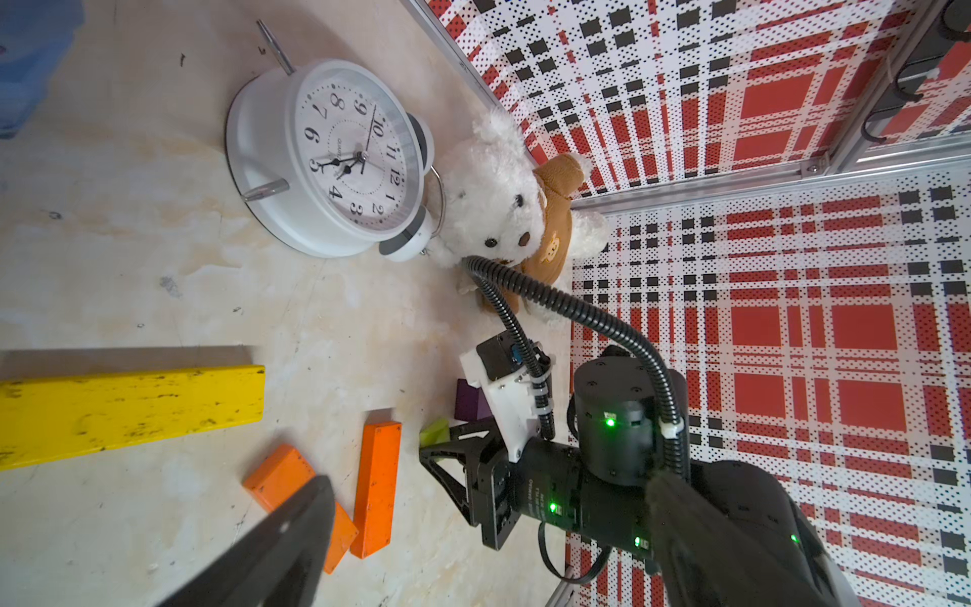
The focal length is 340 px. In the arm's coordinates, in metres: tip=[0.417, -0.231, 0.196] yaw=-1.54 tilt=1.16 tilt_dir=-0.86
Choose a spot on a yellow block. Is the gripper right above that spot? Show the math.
Yellow block: pixel (153, 399)
Spot straight below the gripper: (210, 431)
Gap right in the image ~ -0.023 m
Gap up in the image ~ 0.017 m
Image right, in the arm's axes = (cos(yaw), sin(yaw)) = (cos(-1.54), sin(-1.54)) = (0.031, -1.000)
Image up, in the arm's axes = (-sin(yaw), cos(yaw)) = (1.000, 0.031)
Move = gap right * image right + gap up * image up = -0.023 * (0.031, -1.000) + 0.017 * (1.000, 0.031) = (0.016, 0.024) m
Goal = tip + move = (0.417, -0.231) + (0.016, 0.024) = (0.433, -0.207) m
Distance to move = sqrt(0.016**2 + 0.024**2) = 0.029 m
Lined up (within 0.02 m)? 0.029 >= 0.02, so no
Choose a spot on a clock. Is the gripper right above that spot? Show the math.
Clock: pixel (328, 155)
Spot straight below the gripper: (210, 431)
Gap right in the image ~ 0.030 m
Gap up in the image ~ 0.145 m
Image right, in the arm's axes = (cos(yaw), sin(yaw)) = (cos(-1.54), sin(-1.54)) = (0.031, -1.000)
Image up, in the arm's axes = (-sin(yaw), cos(yaw)) = (1.000, 0.031)
Move = gap right * image right + gap up * image up = 0.030 * (0.031, -1.000) + 0.145 * (1.000, 0.031) = (0.146, -0.026) m
Goal = tip + move = (0.417, -0.231) + (0.146, -0.026) = (0.563, -0.257) m
Distance to move = sqrt(0.146**2 + (-0.026)**2) = 0.148 m
Lined up (within 0.02 m)? 0.148 >= 0.02, so no
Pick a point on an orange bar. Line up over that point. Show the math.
Orange bar: pixel (382, 435)
Spot straight below the gripper: (210, 431)
Gap right in the image ~ 0.118 m
Gap up in the image ~ -0.025 m
Image right, in the arm's axes = (cos(yaw), sin(yaw)) = (cos(-1.54), sin(-1.54)) = (0.031, -1.000)
Image up, in the arm's axes = (-sin(yaw), cos(yaw)) = (1.000, 0.031)
Move = gap right * image right + gap up * image up = 0.118 * (0.031, -1.000) + (-0.025) * (1.000, 0.031) = (-0.021, -0.119) m
Goal = tip + move = (0.417, -0.231) + (-0.021, -0.119) = (0.396, -0.350) m
Distance to move = sqrt((-0.021)**2 + (-0.119)**2) = 0.121 m
Lined up already (within 0.02 m)? 0.121 >= 0.02, so no
